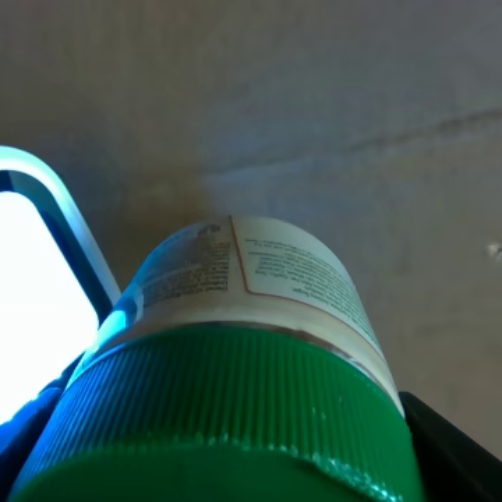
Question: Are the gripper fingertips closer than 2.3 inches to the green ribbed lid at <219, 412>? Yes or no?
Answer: yes

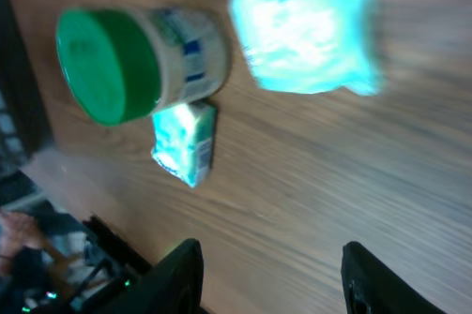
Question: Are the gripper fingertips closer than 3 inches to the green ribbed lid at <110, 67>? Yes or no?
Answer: no

